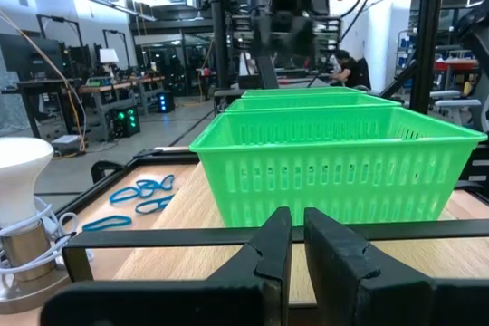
The planar move that aligns the end effector with the white lamp at (15,225) is 28 cm left and 11 cm down.
To line the gripper up with the green tray at (341,163), it needs to move 4 cm right.
For the fingertips to be even with the green tray at (341,163), the arm must advance 12 cm.
